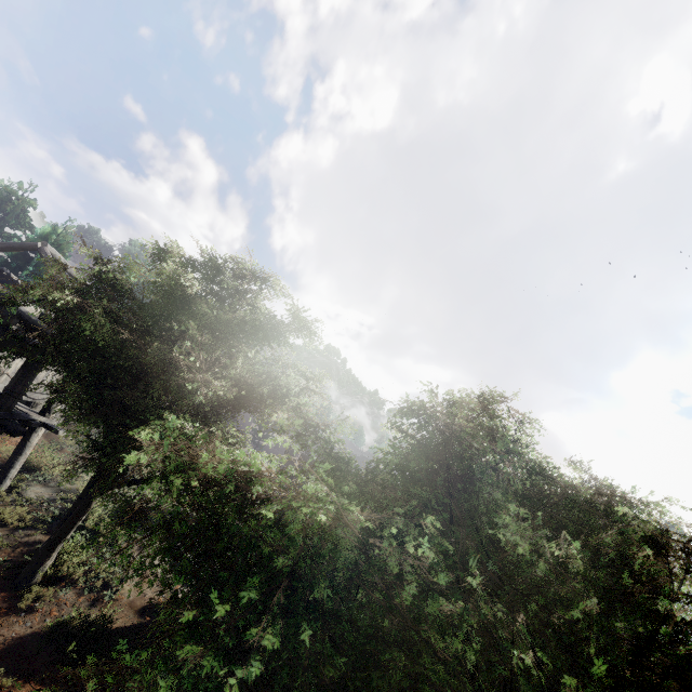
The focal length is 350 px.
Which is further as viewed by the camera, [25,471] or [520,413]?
[25,471]

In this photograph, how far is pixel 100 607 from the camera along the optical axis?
28.0ft

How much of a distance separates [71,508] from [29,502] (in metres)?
3.83

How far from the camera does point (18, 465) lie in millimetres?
11445

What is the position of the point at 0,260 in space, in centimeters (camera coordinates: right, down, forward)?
(-2518, -627, 2522)

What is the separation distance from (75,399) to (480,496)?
313 inches

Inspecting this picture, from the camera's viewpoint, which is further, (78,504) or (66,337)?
(78,504)

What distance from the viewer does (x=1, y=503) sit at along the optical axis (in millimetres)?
10500

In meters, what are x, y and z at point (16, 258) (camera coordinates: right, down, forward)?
(-22.73, -6.01, 23.89)

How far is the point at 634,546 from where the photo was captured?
12.6ft

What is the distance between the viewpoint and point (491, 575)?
3.57 m

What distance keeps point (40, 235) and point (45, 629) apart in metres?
27.2

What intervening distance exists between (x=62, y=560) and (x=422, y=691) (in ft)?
37.5

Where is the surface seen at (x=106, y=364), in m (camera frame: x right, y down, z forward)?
(-4.78, 0.38, 6.91)

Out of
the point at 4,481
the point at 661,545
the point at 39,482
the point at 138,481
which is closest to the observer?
the point at 661,545

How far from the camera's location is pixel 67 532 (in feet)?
27.5

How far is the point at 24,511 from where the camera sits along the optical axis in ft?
33.7

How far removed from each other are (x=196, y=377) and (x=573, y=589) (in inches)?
248

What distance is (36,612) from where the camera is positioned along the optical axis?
7734mm

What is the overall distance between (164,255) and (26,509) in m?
8.86

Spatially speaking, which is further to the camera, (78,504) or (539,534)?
(78,504)

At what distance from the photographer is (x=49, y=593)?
8.15 metres

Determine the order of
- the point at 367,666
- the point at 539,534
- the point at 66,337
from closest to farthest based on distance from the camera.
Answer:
1. the point at 367,666
2. the point at 539,534
3. the point at 66,337
